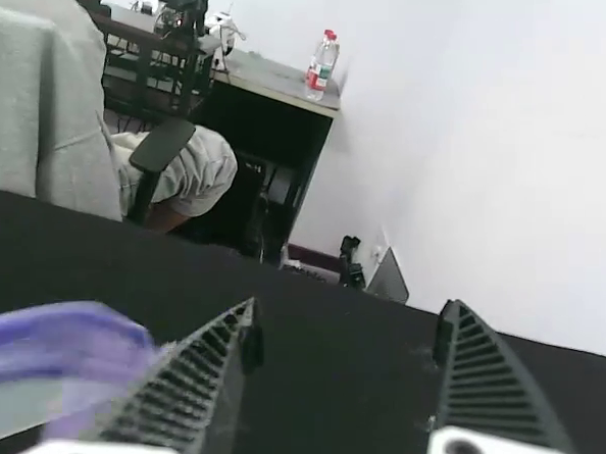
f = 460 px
deeper object, the point at (593, 420) vs the plastic bottle @ (323, 65): the plastic bottle @ (323, 65)
3D dist the plastic bottle @ (323, 65) to the point at (183, 432): 1.59m
further back: the point at (313, 199) or the point at (0, 248): the point at (313, 199)
